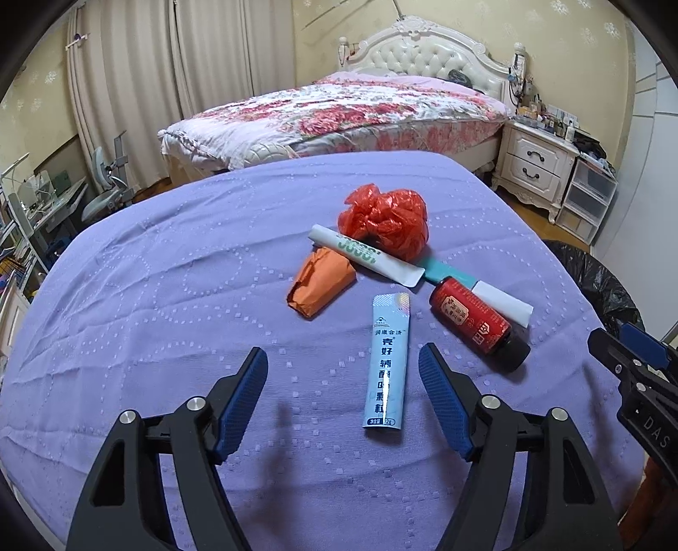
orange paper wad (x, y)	(320, 282)
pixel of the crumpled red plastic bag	(384, 220)
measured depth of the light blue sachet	133 millimetres
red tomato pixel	not in this picture
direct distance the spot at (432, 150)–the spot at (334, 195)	783 millimetres
